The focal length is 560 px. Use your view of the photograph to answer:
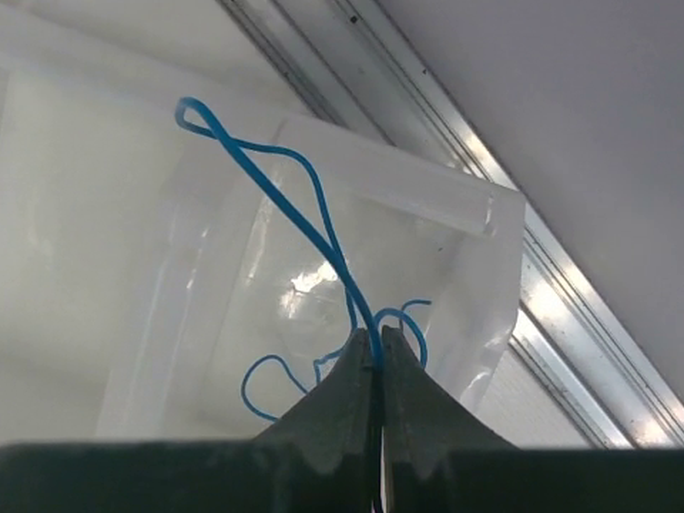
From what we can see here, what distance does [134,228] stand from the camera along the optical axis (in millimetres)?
265

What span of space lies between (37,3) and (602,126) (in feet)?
0.830

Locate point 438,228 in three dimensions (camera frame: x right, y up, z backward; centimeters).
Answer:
(4.4, 1.3, -25.4)

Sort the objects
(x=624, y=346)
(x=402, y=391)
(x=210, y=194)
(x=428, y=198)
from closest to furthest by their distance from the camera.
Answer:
(x=402, y=391)
(x=210, y=194)
(x=428, y=198)
(x=624, y=346)

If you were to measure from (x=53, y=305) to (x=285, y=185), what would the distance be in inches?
5.18

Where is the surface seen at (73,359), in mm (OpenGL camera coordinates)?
(-134, -52, -285)

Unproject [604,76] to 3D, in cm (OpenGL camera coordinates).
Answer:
(12.1, 8.3, -24.8)

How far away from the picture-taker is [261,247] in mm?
262

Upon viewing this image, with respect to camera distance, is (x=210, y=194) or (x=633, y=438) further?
(x=633, y=438)

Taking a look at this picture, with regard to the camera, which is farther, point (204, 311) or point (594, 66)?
point (594, 66)

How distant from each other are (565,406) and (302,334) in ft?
0.469

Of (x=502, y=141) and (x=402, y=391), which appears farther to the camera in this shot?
(x=502, y=141)

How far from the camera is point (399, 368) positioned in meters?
0.110

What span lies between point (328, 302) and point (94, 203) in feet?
0.382

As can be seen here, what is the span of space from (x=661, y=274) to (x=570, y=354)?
0.061 meters

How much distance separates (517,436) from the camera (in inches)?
11.24

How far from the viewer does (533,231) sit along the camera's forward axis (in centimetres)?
26.9

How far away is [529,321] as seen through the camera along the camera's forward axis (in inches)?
10.90

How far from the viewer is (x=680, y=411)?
0.945 ft

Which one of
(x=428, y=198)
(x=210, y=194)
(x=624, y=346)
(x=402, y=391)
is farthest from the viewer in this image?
(x=624, y=346)

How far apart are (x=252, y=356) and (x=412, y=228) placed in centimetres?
10.2

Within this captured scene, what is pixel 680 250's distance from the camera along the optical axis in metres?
0.267

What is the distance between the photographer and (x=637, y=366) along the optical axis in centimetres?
28.0
